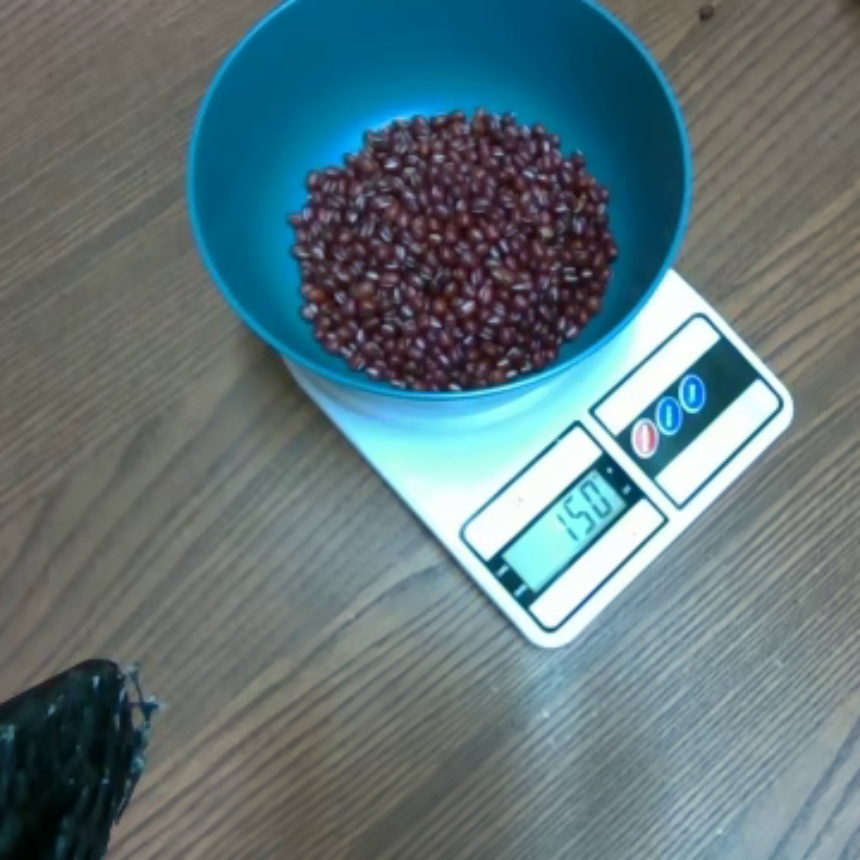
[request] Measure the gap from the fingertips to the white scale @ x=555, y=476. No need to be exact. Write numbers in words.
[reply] Twenty-two centimetres
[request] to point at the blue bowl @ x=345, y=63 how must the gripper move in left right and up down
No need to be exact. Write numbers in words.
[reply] Left by seven centimetres, then up by seven centimetres
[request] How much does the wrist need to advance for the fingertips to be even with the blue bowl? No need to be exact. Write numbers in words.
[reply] Twenty-six centimetres
